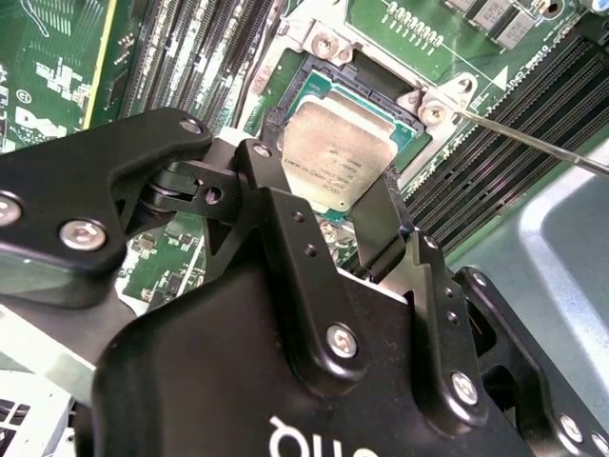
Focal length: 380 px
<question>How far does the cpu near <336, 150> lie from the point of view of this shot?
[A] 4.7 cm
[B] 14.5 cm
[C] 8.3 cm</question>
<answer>[B] 14.5 cm</answer>
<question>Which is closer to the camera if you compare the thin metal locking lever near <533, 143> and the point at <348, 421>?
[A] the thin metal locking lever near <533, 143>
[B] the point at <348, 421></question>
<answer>[B] the point at <348, 421></answer>
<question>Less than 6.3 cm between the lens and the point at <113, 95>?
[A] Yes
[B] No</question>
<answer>[B] No</answer>
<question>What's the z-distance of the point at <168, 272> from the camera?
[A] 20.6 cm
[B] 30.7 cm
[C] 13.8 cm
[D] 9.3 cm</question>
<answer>[A] 20.6 cm</answer>
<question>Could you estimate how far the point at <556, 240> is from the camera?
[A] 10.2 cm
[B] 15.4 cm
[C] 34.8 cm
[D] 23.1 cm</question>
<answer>[B] 15.4 cm</answer>
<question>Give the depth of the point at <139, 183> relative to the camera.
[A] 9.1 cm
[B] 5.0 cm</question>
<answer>[A] 9.1 cm</answer>
